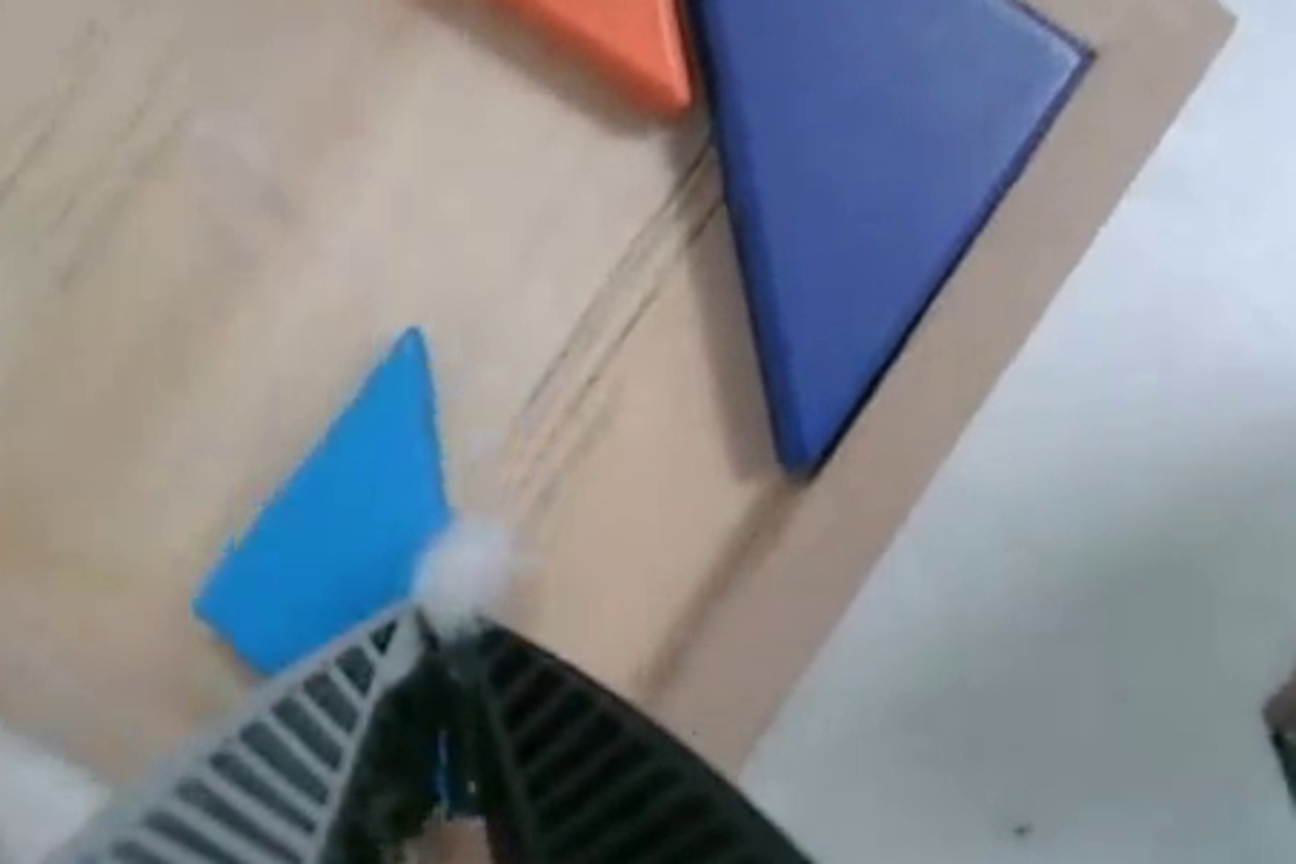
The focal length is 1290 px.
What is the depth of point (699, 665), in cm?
12.8
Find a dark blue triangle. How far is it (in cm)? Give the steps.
Position in the image: (853, 104)
Edge pixels: (711, 116), (1075, 40)
Size in pixels = sqrt((1075 - 711)**2 + (116 - 40)**2) = 372 px
Physical size ~ 3.4 cm
Distance = focal length * physical size / size in pixels = 1290 * 3.4 / 372 = 11.8 cm
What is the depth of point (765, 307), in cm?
12.1
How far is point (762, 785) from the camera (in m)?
0.132
